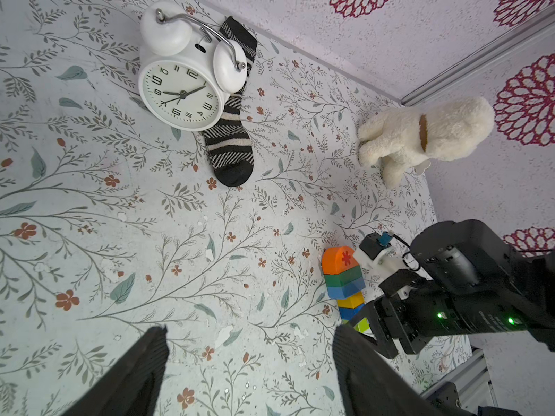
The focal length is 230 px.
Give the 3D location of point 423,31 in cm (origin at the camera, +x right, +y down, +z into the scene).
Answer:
(35.5, -40.6, 60.4)

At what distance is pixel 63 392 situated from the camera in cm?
20.0

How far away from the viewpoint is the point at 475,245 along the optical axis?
241 millimetres

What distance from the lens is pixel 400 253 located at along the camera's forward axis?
377 millimetres

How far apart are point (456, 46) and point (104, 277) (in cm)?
92.5

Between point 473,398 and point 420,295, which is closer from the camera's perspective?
point 420,295

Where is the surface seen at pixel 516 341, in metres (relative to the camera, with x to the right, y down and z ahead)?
(0.607, 0.319, 0.659)

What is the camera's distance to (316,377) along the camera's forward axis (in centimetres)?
36.5

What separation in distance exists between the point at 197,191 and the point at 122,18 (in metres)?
0.254

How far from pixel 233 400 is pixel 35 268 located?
26.2cm

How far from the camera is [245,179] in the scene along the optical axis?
0.363 metres

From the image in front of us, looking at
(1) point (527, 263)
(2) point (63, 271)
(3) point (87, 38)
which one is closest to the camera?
(2) point (63, 271)

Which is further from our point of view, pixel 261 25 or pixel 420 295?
pixel 261 25

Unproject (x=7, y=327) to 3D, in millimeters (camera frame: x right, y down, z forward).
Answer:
(-243, 101, 187)

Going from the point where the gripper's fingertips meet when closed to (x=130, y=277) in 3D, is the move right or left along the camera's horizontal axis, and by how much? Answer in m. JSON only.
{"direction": "left", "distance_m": 0.159}

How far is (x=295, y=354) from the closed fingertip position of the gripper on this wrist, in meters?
0.303

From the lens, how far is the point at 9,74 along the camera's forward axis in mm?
224

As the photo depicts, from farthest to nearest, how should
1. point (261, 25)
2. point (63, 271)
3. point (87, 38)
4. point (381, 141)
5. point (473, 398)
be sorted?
1. point (473, 398)
2. point (381, 141)
3. point (261, 25)
4. point (87, 38)
5. point (63, 271)

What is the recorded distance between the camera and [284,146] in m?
0.437

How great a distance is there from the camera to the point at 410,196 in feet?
2.188

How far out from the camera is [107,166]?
0.856 ft

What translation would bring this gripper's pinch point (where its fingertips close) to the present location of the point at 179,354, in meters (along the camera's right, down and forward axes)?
(-0.106, 0.111, 0.169)

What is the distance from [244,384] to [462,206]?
79.6 cm

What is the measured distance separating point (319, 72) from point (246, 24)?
194 mm

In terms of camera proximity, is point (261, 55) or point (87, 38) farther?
point (261, 55)

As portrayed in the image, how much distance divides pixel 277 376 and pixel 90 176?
1.125 feet

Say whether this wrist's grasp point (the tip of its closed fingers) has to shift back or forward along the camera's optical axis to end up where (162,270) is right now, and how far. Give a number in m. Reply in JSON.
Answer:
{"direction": "forward", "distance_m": 0.177}
